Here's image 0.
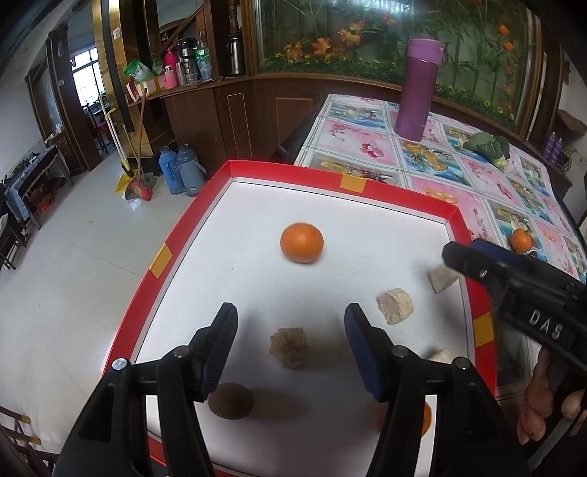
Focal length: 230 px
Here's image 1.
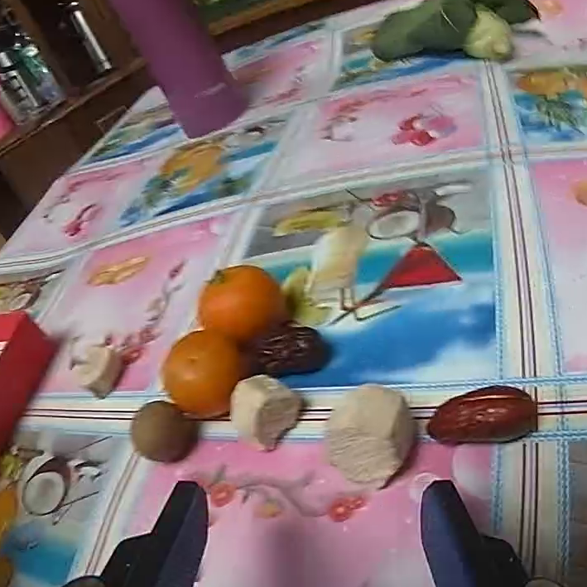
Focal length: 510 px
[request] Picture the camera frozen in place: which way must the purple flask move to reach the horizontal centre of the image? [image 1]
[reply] right
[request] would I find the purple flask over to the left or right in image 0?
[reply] right
